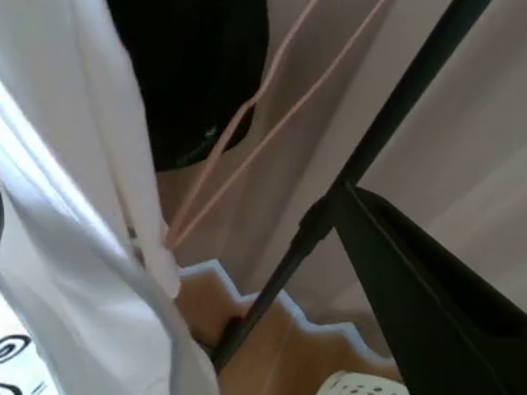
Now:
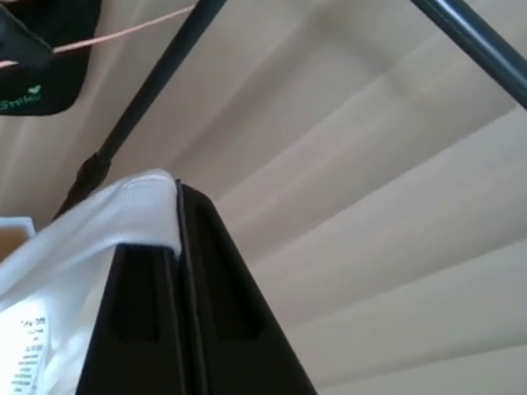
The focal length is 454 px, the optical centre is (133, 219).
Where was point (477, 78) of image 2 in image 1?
out of view
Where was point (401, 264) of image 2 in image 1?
out of view
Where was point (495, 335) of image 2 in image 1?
out of view
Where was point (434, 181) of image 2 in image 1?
out of view
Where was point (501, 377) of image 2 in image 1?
out of view
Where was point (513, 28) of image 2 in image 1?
out of view
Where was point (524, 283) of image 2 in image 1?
out of view
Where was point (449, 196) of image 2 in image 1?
out of view
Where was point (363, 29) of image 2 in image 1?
out of view
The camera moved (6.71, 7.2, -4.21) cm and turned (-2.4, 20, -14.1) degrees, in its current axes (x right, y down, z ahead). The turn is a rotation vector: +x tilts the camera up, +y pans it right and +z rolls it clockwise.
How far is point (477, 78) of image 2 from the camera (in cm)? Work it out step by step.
In image 1: out of view, so can't triangulate
Depth by eye ≈ 57.9 cm
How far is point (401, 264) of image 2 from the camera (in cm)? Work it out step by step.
In image 1: out of view, so can't triangulate
Depth by eye ≈ 81.5 cm
